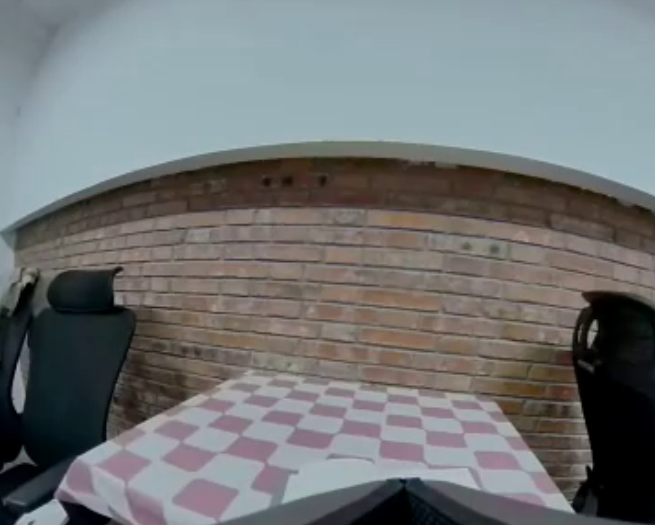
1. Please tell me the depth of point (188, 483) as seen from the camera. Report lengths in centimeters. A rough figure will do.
Roughly 32 cm.
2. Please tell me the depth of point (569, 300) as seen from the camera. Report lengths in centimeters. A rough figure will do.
Roughly 62 cm.
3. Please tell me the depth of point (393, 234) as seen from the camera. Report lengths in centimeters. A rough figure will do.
Roughly 81 cm.
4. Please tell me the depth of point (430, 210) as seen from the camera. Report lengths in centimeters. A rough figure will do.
Roughly 79 cm.
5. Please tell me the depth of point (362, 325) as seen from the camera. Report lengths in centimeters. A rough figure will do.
Roughly 81 cm.
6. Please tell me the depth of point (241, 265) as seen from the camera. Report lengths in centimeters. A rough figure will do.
Roughly 96 cm.
